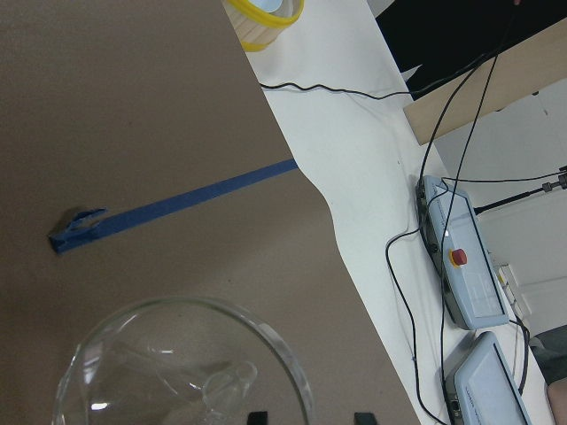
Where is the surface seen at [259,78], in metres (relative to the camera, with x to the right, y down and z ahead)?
(-0.033, -0.184, 0.555)

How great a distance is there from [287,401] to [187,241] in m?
0.125

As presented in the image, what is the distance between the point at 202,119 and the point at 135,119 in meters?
0.056

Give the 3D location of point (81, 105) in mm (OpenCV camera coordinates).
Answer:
(-120, -65, 243)

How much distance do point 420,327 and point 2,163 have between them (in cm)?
59.6

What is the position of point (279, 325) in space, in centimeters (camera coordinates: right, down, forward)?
(-0.3, 7.9, 29.5)

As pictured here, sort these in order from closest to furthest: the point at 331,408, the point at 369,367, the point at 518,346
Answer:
the point at 331,408, the point at 369,367, the point at 518,346

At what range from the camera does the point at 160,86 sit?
291mm

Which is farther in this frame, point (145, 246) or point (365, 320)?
point (365, 320)

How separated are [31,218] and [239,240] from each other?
0.132 metres

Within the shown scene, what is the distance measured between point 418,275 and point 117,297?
0.569 metres

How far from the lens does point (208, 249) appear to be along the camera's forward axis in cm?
27.4

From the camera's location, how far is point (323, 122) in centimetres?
63.7

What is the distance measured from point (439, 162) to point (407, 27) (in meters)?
0.527

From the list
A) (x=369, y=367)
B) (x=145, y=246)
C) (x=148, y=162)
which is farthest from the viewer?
(x=369, y=367)

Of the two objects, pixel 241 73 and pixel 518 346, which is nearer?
pixel 241 73

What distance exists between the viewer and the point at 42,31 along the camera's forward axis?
9.52 inches

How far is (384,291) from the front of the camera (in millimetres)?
600

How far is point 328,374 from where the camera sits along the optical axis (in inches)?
12.29

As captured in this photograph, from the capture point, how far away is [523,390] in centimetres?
82.6

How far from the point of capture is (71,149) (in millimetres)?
230

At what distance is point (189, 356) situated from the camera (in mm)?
236

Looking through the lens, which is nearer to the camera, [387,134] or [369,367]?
[369,367]
